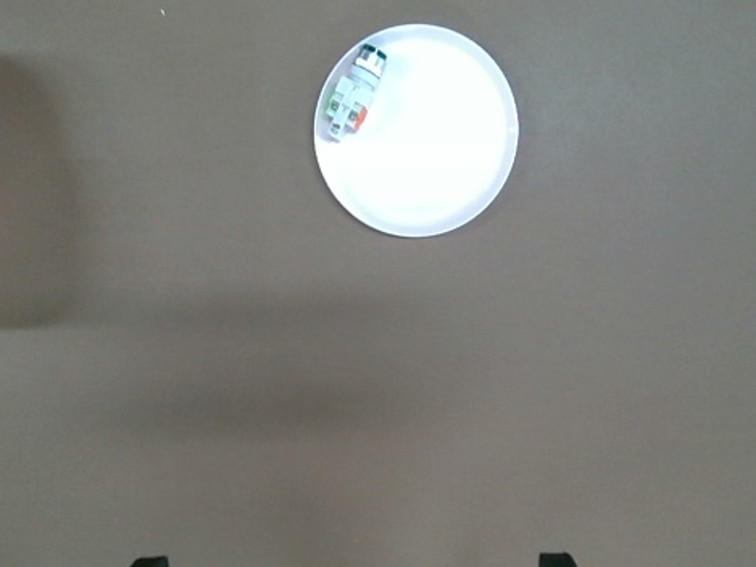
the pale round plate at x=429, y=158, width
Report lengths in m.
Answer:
I'd say 0.184 m.
